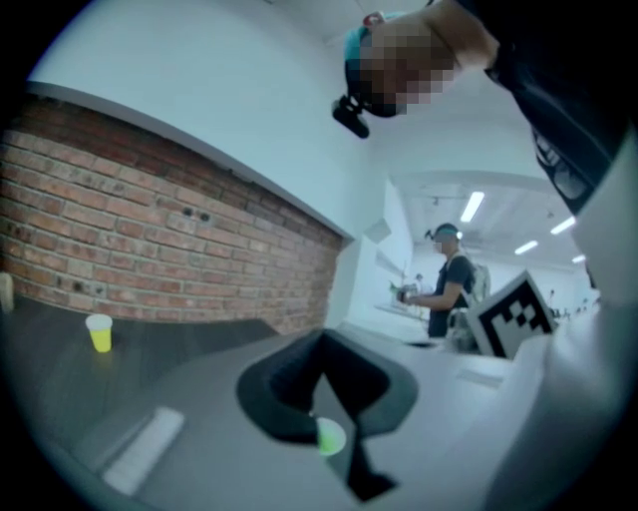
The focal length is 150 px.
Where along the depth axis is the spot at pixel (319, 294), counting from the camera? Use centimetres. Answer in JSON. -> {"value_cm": 116.8}
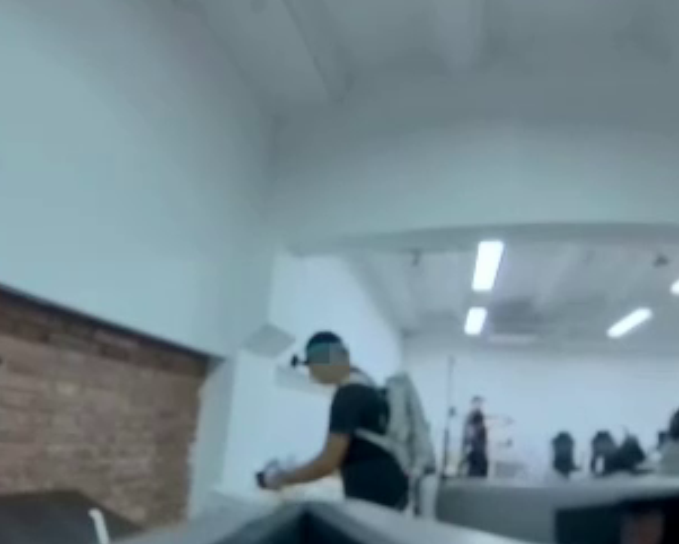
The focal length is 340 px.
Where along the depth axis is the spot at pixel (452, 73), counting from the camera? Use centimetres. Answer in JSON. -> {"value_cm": 214.7}
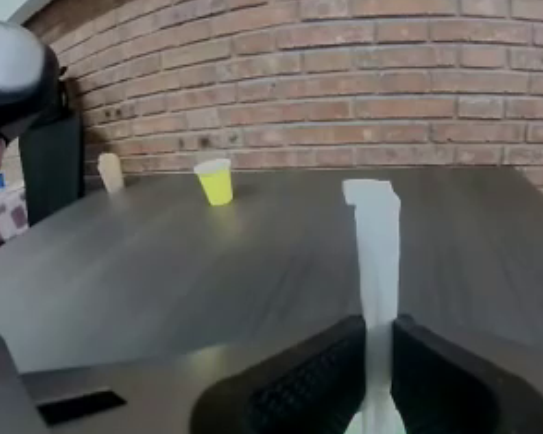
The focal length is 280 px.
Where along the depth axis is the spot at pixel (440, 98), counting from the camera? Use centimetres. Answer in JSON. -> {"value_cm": 49.8}
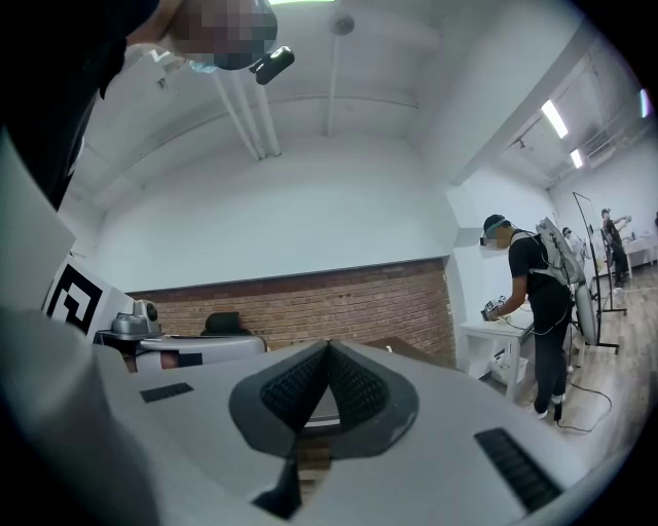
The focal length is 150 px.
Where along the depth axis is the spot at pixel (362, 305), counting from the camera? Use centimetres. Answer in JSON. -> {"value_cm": 131.5}
